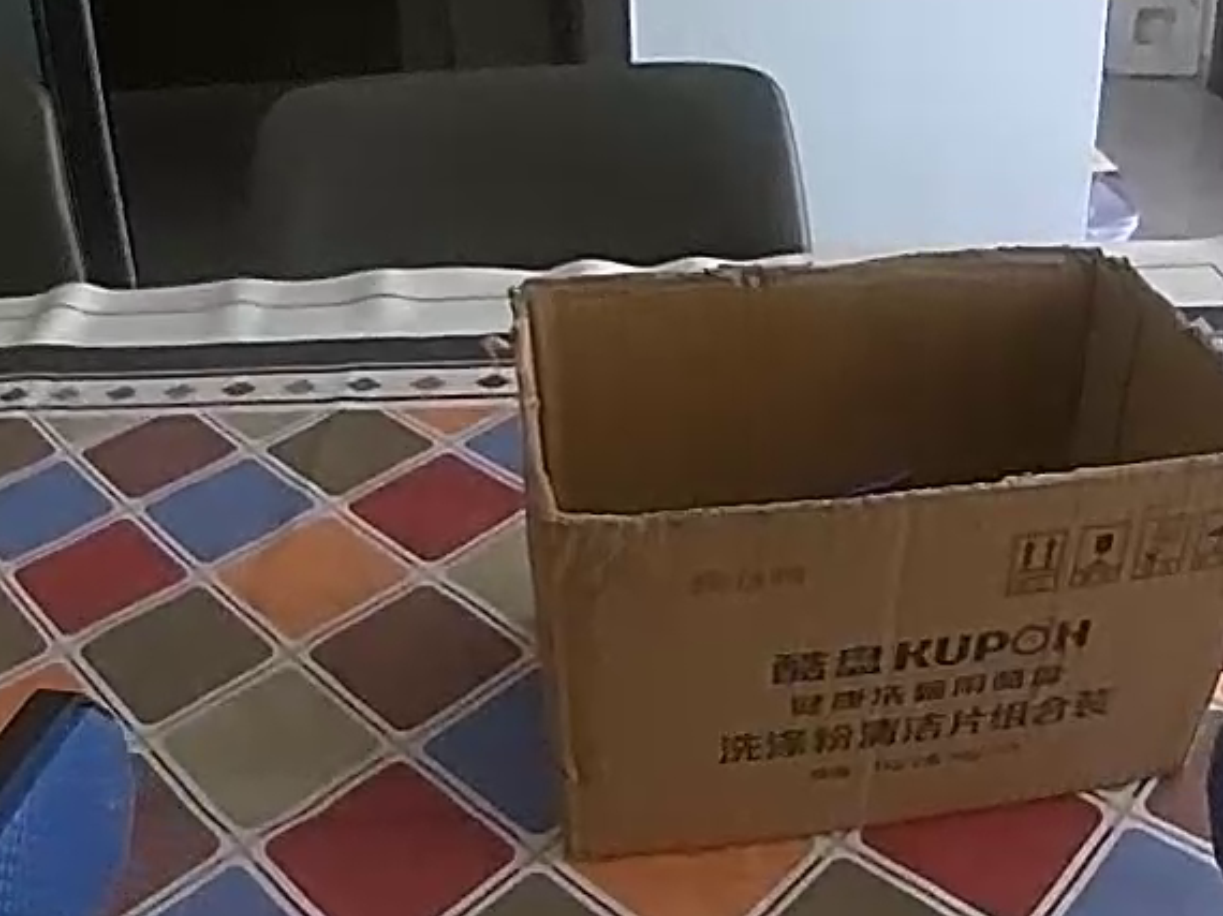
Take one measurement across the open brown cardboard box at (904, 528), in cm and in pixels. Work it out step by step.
True span ≈ 20.6 cm
Opposite edges: (889, 258), (921, 821)
Span in the image = √((921 - 889)² + (821 - 258)²) = 564 px
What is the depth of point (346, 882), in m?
0.416
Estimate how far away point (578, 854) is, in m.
0.422
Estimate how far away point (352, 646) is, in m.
0.528
